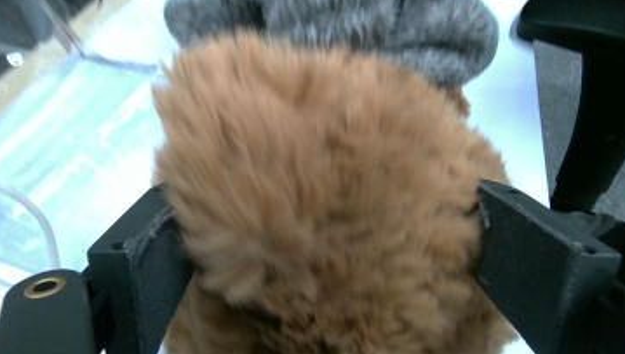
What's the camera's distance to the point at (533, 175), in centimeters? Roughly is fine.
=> 31 centimeters
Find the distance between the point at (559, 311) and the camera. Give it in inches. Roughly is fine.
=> 3 inches
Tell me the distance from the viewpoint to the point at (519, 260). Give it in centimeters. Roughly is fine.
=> 8 centimeters
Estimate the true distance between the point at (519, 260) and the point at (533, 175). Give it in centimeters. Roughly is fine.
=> 27 centimeters
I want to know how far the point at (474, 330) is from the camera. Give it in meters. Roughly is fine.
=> 0.09 meters
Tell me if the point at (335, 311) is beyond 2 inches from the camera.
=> yes
